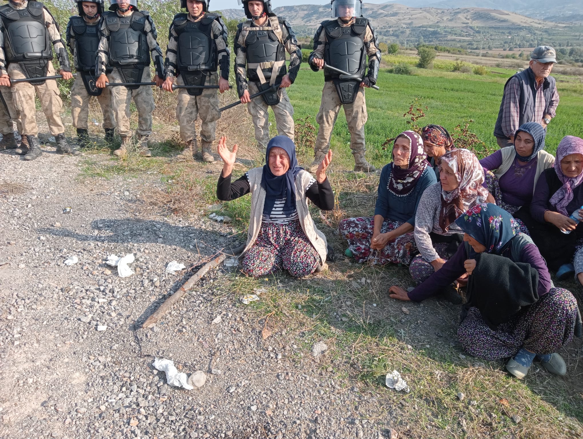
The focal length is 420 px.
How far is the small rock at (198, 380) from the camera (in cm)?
246.7
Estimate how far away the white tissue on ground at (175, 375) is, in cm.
249.8
